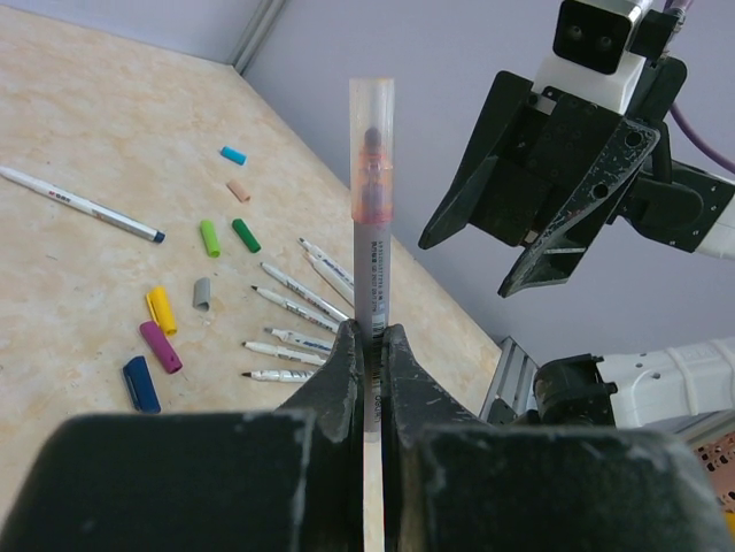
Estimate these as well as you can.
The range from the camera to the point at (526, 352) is 31.5 inches.
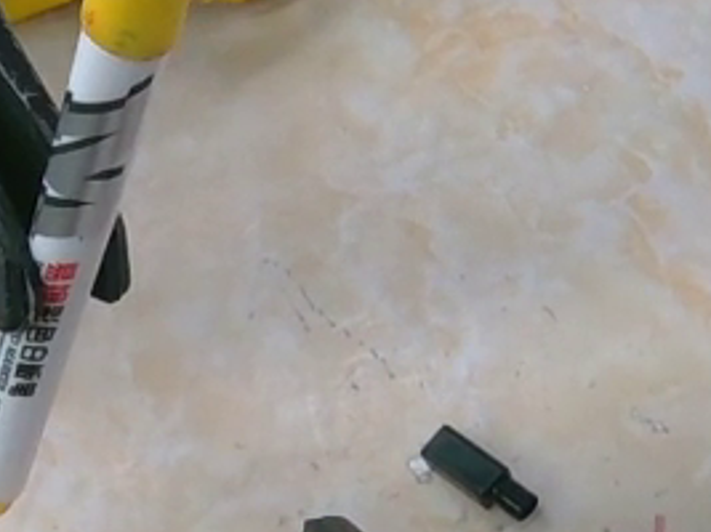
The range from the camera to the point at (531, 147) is 14.4 inches.
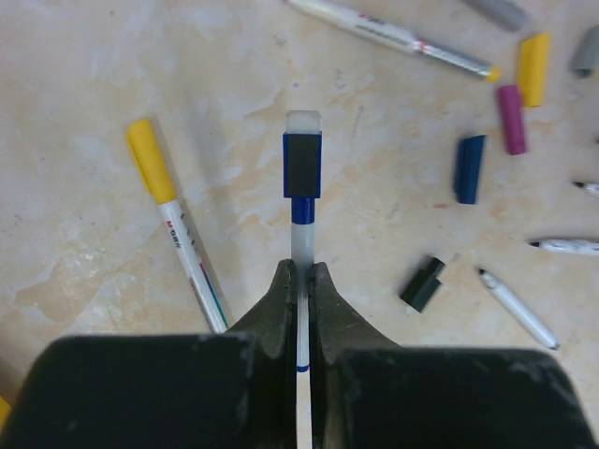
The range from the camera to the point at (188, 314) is 8.1 inches.
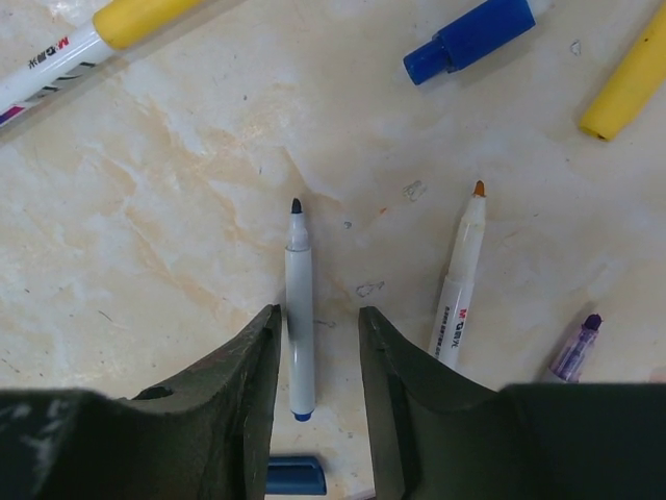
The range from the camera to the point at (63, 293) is 6.1 inches.
